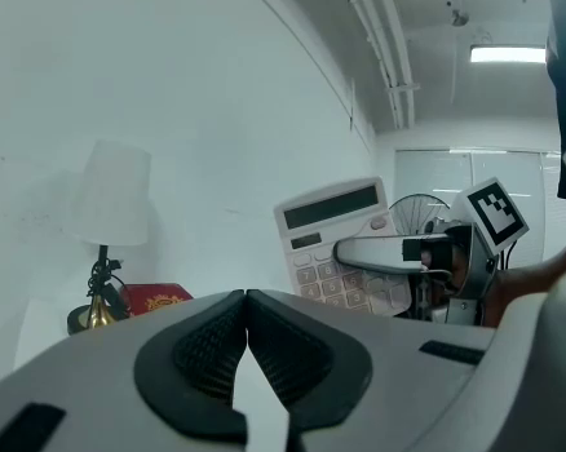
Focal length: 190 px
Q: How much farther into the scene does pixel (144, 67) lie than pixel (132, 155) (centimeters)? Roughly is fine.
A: About 8 cm further away.
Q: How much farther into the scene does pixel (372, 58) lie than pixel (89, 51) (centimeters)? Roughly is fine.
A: About 172 cm further away.
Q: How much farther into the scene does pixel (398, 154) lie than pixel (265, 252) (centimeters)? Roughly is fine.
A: About 184 cm further away.
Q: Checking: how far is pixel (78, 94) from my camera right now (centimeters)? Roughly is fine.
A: It's about 22 cm away.
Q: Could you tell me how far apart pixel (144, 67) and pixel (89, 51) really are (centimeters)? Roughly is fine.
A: Estimated: 15 cm.
